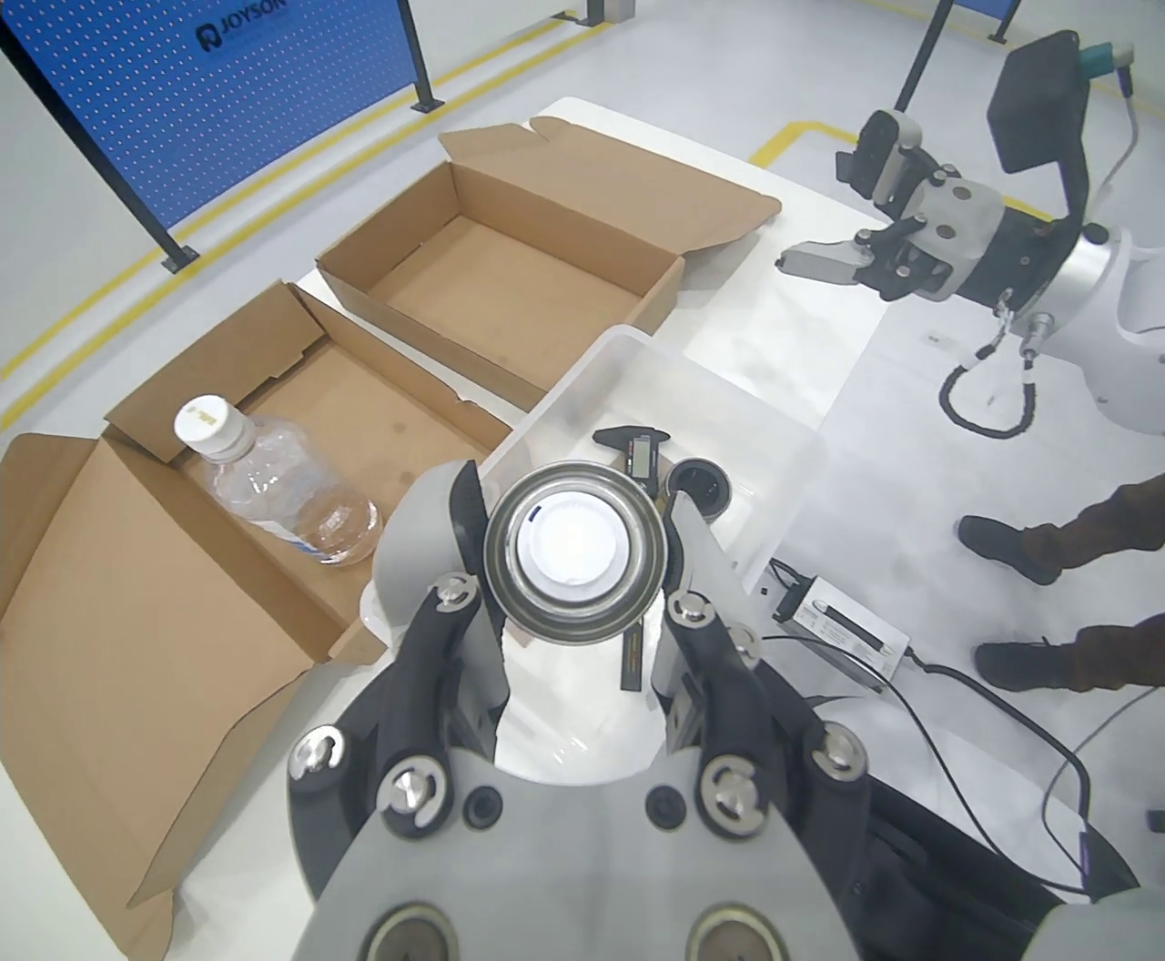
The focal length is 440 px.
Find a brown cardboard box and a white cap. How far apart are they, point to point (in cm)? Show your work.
Brown cardboard box: pixel (159, 632), depth ≈ 31.0 cm
White cap: pixel (207, 425), depth ≈ 22.3 cm
Difference in the image plane ≈ 18.2 cm
Depth difference = 31.0 - 22.3 = 8.7 cm
Total distance = √(difference in the image plane² + depth difference²) = √(18.2² + 8.7²) = 20.2 cm
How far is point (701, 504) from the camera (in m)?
0.333
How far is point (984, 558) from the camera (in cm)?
109.6
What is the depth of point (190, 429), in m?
0.221
